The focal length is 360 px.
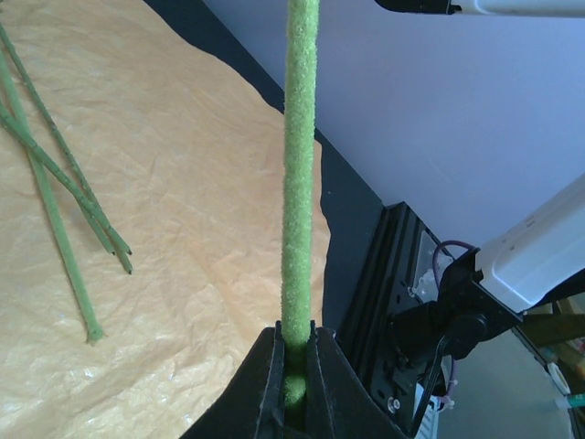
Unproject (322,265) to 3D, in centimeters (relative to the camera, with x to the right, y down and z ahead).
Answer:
(3.2, 4.9, 40.7)

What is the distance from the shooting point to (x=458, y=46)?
1.739 feet

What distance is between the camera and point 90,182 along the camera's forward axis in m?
0.285

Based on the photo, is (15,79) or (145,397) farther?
(15,79)

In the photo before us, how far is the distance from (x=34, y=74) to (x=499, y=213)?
0.692 m

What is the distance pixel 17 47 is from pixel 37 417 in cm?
29.0

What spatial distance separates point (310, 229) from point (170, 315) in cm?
23.0

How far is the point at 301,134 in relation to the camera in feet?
0.246

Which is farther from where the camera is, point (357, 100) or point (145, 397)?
point (357, 100)

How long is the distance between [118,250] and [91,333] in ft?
0.212

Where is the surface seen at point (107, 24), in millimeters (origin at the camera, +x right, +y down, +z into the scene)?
(-203, -214, 385)

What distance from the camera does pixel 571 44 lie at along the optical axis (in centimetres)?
48.5

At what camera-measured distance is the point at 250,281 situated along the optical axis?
0.343 m

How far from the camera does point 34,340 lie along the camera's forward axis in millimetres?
212

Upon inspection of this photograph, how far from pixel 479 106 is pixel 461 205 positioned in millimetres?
181

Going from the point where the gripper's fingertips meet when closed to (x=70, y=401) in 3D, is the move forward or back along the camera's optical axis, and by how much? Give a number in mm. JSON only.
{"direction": "forward", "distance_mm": 114}

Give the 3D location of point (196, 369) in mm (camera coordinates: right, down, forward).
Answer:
(-73, 110, 267)

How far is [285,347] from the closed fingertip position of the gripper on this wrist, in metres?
0.013

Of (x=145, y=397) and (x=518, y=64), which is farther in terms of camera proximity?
(x=518, y=64)

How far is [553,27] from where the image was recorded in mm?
482

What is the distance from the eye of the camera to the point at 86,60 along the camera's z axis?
1.121 ft

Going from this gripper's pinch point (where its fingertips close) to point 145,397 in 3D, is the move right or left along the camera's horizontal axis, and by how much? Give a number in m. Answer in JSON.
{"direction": "left", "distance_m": 0.099}

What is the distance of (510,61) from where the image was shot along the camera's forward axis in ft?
1.699

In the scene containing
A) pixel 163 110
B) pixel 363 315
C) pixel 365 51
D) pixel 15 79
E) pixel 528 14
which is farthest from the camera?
pixel 365 51

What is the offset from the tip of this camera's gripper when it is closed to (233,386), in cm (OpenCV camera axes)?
(-1.2, -0.3, -3.1)

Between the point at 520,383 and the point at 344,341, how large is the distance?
0.450 metres

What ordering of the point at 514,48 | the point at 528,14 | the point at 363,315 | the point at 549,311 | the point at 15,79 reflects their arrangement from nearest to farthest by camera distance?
1. the point at 528,14
2. the point at 15,79
3. the point at 363,315
4. the point at 514,48
5. the point at 549,311
